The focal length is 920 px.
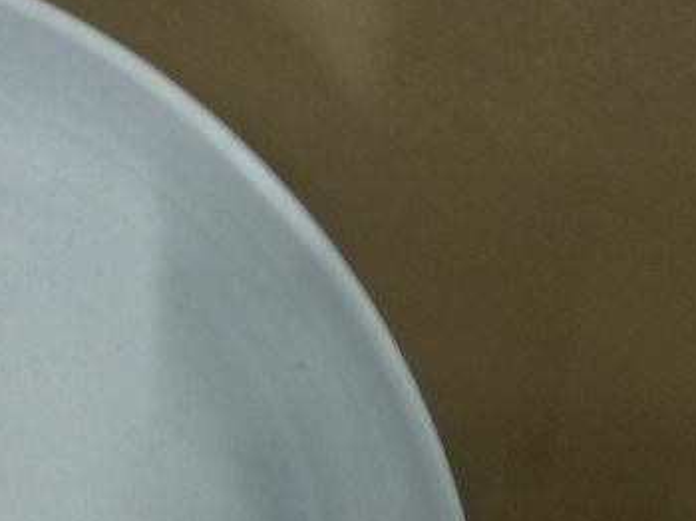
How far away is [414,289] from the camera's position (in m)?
0.16

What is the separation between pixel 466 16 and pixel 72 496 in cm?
11.1

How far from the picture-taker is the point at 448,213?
158mm

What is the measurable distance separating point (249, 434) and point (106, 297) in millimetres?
35

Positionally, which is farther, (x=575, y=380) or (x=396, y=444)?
(x=575, y=380)

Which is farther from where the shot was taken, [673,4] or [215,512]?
[215,512]

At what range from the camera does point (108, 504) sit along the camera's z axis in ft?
0.57

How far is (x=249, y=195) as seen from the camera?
14.0 centimetres

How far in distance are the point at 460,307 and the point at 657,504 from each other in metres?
0.05

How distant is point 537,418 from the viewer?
0.16 meters

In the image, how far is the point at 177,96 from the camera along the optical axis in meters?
0.14

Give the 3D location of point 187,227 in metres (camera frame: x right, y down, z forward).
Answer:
(-0.026, -0.006, 0.153)

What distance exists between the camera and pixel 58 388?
0.17 meters

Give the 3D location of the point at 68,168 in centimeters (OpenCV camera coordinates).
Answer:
(-4.7, -1.6, 15.6)

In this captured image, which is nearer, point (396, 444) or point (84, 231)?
point (396, 444)

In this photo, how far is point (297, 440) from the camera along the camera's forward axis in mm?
157

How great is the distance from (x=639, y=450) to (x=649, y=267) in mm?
33

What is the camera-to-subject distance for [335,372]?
0.479ft

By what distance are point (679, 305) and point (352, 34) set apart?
0.236 feet

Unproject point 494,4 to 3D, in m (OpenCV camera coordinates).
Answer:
(0.024, -0.043, 0.149)

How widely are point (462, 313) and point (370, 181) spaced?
0.03 metres
